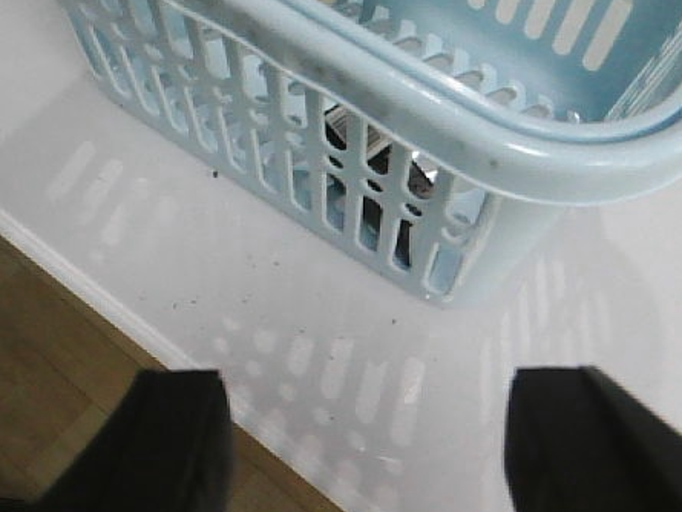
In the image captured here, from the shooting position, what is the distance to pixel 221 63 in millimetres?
314

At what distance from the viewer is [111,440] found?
94mm

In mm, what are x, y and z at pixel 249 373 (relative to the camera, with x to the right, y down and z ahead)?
(-44, 56, 363)

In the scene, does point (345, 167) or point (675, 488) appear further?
point (345, 167)

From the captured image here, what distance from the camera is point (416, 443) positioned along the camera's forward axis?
354 mm

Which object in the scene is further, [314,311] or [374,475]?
[314,311]

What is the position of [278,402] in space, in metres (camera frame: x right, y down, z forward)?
(-0.029, 0.068, 0.358)

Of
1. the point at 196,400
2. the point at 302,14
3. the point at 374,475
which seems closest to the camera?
the point at 196,400

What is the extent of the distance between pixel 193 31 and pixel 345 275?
0.495ft

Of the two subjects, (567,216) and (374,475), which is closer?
(374,475)

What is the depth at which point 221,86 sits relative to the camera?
31.1 centimetres

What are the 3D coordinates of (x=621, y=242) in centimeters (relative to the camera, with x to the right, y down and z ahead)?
(15.1, -0.7, 40.7)

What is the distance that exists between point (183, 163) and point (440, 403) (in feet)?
0.61

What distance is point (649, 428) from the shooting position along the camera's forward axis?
0.09m

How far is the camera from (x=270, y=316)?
37.6 cm

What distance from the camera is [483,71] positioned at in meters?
0.45

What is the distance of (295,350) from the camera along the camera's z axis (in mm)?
369

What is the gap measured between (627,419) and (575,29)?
36.8cm

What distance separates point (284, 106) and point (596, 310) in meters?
0.20

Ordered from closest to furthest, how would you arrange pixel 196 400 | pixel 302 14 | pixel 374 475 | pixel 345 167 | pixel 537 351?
pixel 196 400
pixel 302 14
pixel 345 167
pixel 374 475
pixel 537 351

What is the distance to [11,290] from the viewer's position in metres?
1.21

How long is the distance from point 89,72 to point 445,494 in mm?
299

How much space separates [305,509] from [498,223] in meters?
0.87
